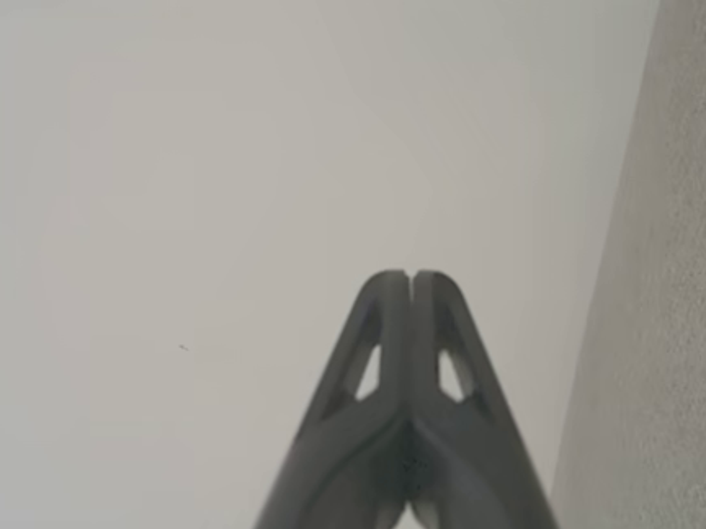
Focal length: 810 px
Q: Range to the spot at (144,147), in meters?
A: Along the camera's viewing axis, the spot at (144,147) is 0.547 meters out.
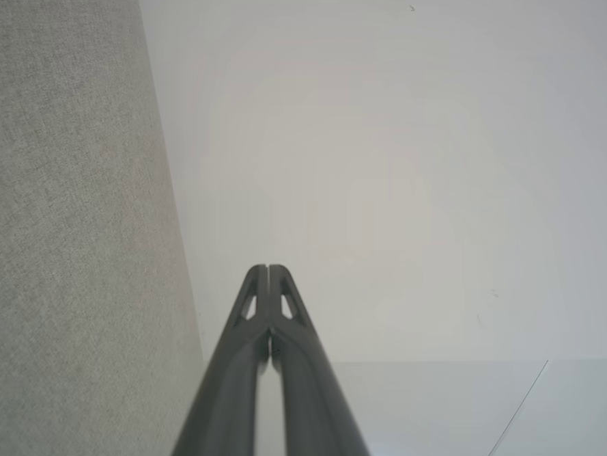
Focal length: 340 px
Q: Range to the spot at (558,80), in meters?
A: Along the camera's viewing axis, the spot at (558,80) is 0.451 meters out.
